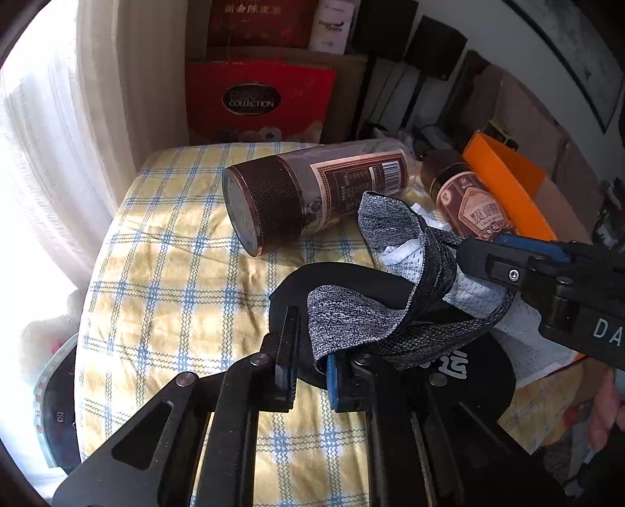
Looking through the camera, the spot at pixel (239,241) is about 7.0 inches away.
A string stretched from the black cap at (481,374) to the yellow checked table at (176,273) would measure 8.7 inches.
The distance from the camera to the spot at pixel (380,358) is 3.1 inches.
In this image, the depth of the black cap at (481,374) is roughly 4.4 inches.
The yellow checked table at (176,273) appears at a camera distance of 6.1 inches.
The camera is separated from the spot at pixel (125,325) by 4.9 inches.
